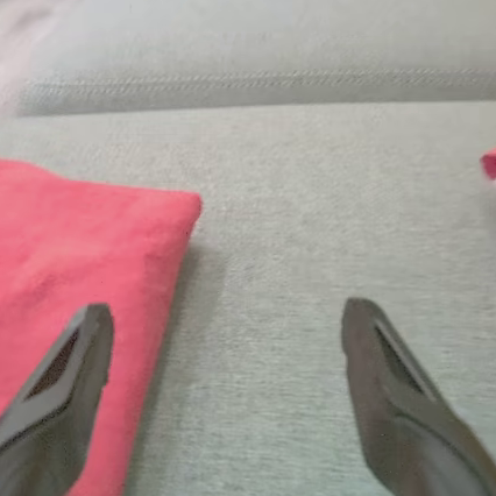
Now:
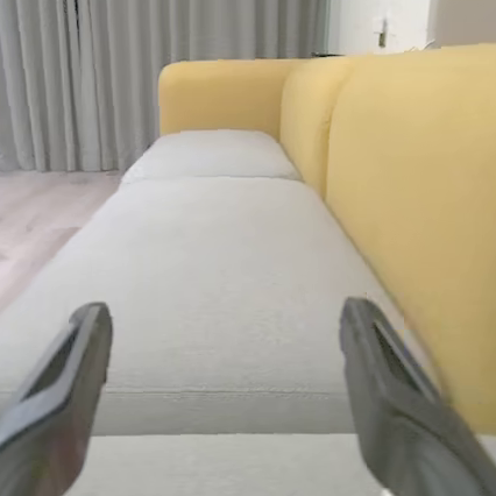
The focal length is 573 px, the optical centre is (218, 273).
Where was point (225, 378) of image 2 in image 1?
[322, 61]
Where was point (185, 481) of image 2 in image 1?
[297, 126]
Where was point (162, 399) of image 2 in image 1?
[250, 86]
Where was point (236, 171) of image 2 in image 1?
out of view
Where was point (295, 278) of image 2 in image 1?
out of view
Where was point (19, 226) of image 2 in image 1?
out of view
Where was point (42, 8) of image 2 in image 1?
out of view
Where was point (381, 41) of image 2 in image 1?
out of view
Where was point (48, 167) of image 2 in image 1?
out of view
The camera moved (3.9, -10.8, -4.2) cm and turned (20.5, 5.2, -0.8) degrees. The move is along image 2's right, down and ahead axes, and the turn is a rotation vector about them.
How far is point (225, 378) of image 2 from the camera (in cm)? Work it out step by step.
Same point in image 1: (322, 61)
Lens distortion: small
With the camera's turn undone = (322, 61) rotated by (-20.5, -5.2, 0.8) degrees = (265, 277)
Disparity in y = 277 - 378 = -101 px
Pixels from centre = 277 - 273 = 4 px
Depth = (focal length · move down - pixels from centre · move ahead) / disparity = (573 · (-10.8) - 4 · (-4.2)) / (-101) = (-6188.4 - (-16.8)) / (-101) = -6171.6 / (-101) = 61.1 cm
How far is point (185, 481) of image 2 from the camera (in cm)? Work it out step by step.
Same point in image 1: (297, 126)
Lens distortion: small
With the camera's turn undone = (297, 126) rotated by (-20.5, -5.2, 0.8) degrees = (243, 336)
Disparity in y = 336 - 481 = -145 px
Pixels from centre = 336 - 273 = 63 px
Depth = (focal length · move down - pixels from centre · move ahead) / disparity = (573 · (-10.8) - 63 · (-4.2)) / (-145) = (-6188.4 - (-264.6)) / (-145) = -5923.8 / (-145) = 40.9 cm
